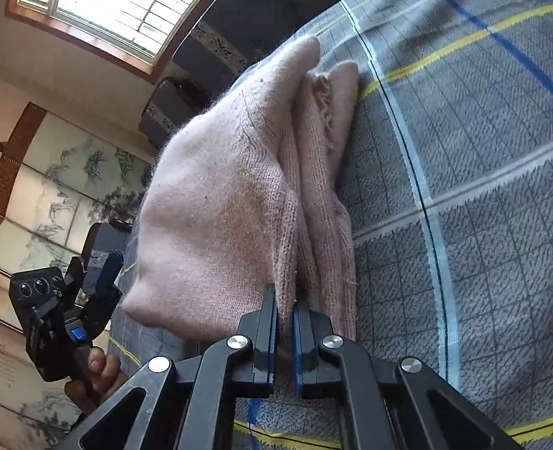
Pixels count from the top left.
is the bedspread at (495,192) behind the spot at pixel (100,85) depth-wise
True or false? false
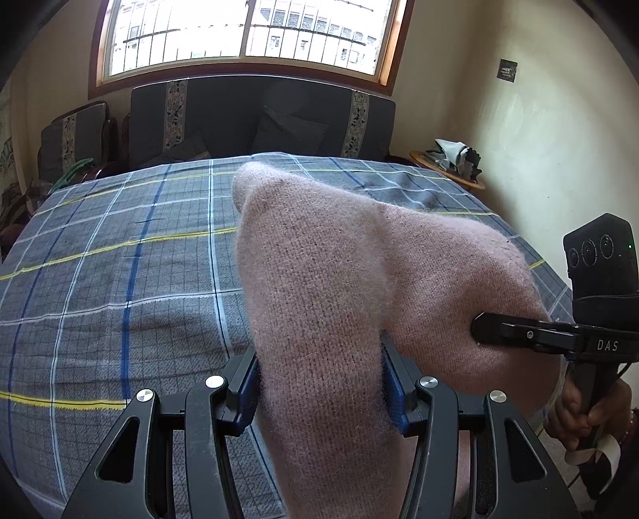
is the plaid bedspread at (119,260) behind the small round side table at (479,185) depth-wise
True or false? false
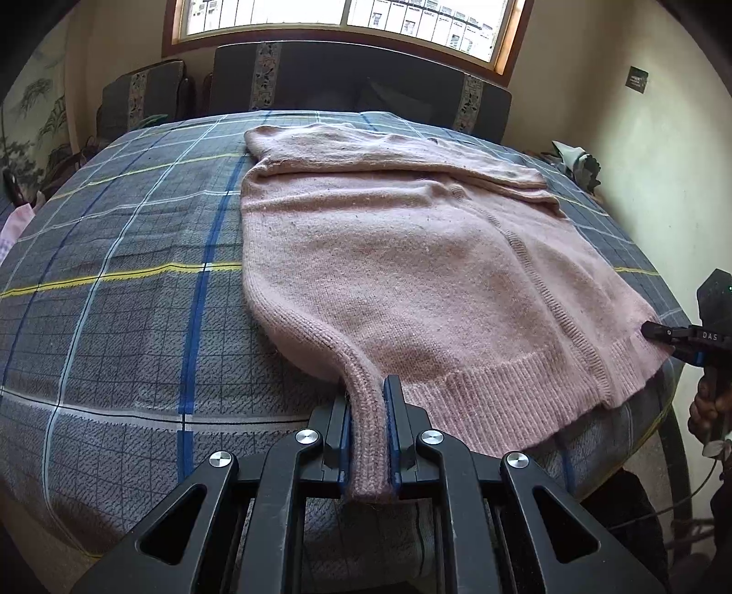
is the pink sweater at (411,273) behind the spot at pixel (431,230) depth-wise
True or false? false
